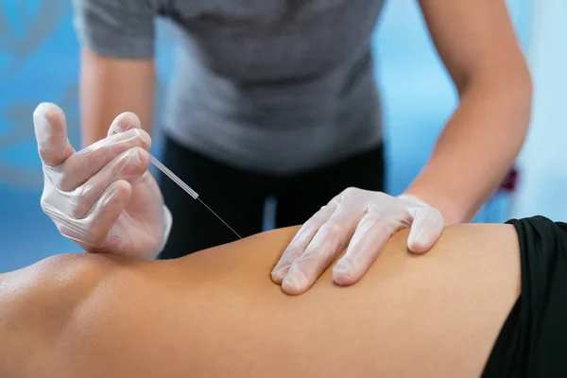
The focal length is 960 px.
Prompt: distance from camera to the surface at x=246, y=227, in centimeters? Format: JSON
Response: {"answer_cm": 136.1}

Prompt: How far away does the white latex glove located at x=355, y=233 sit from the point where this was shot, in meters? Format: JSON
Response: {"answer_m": 0.936}

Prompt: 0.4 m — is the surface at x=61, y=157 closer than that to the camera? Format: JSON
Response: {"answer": false}

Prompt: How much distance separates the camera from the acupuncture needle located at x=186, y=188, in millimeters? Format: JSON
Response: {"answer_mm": 970}

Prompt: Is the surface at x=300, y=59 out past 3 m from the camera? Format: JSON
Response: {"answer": false}

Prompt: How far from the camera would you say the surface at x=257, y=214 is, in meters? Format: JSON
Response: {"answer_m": 1.369}

